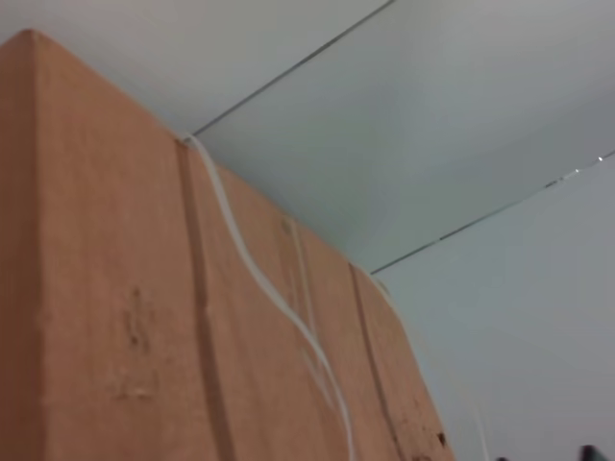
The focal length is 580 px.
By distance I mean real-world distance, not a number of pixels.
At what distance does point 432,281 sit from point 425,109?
0.840 feet

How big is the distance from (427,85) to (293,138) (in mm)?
171

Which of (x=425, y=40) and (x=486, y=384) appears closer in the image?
(x=425, y=40)

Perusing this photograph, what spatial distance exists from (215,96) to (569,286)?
1.650 ft

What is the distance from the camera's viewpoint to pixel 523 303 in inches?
30.57

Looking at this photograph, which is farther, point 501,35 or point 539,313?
point 539,313

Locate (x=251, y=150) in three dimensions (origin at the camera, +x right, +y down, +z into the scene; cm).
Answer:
(-6.3, -10.5, 73.7)

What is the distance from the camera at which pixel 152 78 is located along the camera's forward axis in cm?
66.4

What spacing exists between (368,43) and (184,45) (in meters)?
0.202

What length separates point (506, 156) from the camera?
76.1 cm

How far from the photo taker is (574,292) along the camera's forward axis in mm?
751

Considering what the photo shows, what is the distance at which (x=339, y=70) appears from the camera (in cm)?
67.5

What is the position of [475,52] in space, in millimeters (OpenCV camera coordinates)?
(197, -205, 670)

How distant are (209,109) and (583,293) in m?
0.519

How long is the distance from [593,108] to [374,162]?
10.71 inches

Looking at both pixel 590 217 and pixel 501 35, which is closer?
pixel 501 35

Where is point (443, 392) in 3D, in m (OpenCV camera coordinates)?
(0.192, 0.215, 0.794)

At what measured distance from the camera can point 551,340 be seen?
2.462 feet

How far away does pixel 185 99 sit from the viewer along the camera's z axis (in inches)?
26.96

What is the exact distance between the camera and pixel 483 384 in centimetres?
77.4

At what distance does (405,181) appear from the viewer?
78.0cm
